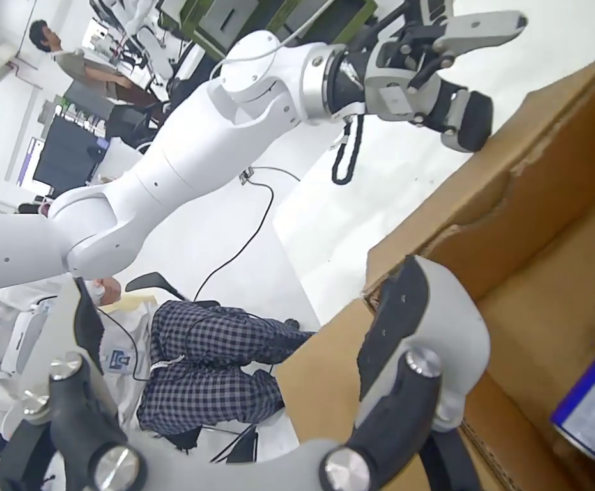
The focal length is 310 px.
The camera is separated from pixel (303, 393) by 27 cm.
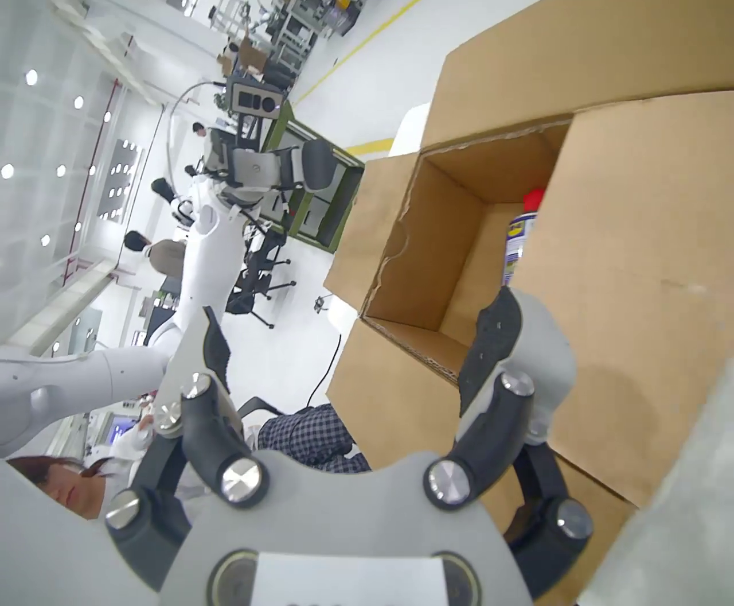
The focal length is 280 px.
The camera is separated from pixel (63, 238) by 507 cm.
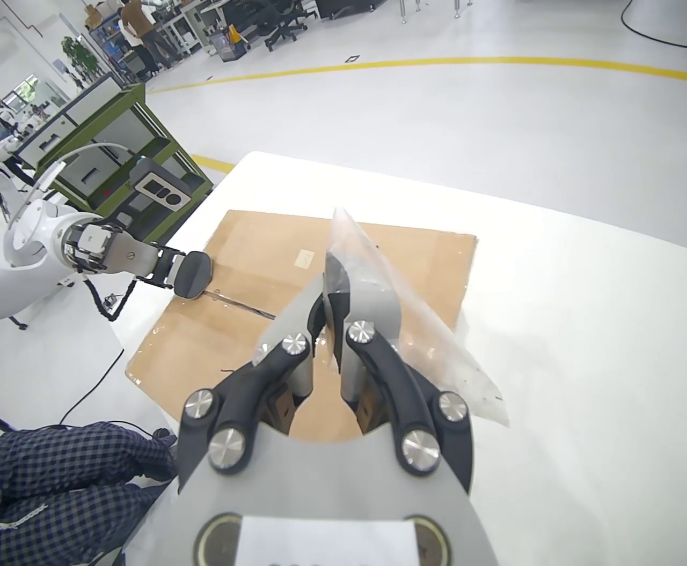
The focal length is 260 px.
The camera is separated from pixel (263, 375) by 7 cm.
